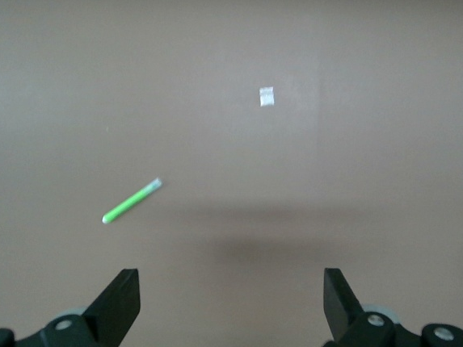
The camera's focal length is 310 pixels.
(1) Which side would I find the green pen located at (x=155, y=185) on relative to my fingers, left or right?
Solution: The lateral correction needed for the green pen located at (x=155, y=185) is to the left.
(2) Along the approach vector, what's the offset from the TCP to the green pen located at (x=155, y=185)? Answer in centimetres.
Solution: Along where the gripper points, the separation between its tips and the green pen located at (x=155, y=185) is 41.4 cm.
